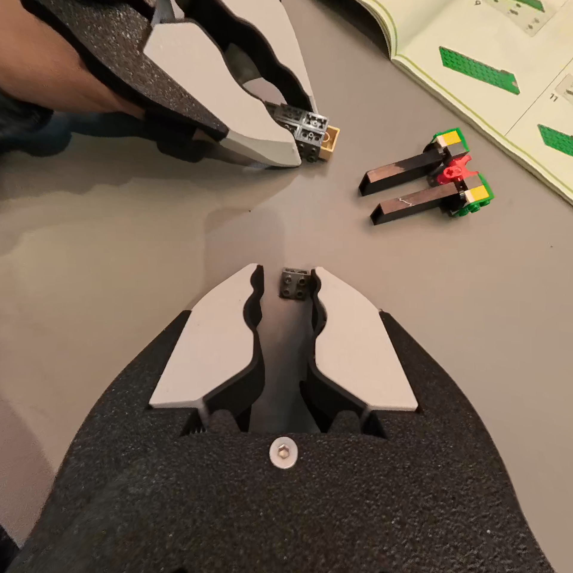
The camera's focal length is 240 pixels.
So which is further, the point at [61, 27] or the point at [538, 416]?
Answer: point at [538, 416]
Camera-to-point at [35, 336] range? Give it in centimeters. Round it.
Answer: 13
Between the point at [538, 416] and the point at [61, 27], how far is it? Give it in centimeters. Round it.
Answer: 29
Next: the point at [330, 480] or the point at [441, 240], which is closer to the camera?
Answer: point at [330, 480]
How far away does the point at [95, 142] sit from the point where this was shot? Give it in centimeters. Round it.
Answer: 16
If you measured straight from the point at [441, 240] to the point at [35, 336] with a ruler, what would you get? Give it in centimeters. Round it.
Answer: 25
